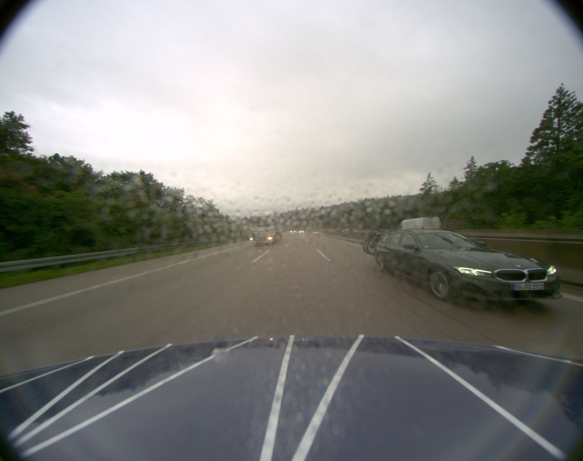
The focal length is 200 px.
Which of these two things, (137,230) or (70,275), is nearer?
(70,275)

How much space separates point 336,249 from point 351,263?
685 cm

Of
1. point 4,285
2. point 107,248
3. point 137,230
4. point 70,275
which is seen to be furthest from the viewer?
point 137,230

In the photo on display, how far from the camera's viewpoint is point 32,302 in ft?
17.3

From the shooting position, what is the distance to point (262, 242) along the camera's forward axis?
21.6m

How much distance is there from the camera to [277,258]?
39.4 ft

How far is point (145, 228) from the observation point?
17568mm

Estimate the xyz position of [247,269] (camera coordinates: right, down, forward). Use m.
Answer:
(-2.00, 1.60, 9.04)

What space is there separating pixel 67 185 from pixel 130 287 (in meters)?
48.7

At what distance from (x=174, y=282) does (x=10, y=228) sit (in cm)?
1007

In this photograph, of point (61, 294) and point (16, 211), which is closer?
point (61, 294)

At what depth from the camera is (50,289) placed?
21.8 ft

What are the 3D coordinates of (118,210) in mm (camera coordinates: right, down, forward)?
(-14184, -1834, 16682)

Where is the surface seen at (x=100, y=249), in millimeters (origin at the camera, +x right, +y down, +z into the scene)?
(-13195, 1138, 14058)

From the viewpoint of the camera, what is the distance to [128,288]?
6416 millimetres

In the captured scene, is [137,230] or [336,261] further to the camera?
[137,230]

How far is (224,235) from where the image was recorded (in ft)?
117

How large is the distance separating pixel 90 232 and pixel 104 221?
218 centimetres

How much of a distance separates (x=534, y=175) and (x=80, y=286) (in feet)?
268

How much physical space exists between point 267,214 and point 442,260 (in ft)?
58.1

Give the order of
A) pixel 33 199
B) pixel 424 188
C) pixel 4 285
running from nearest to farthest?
1. pixel 4 285
2. pixel 33 199
3. pixel 424 188

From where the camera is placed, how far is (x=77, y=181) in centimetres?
3689

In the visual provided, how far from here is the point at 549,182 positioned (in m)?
44.5
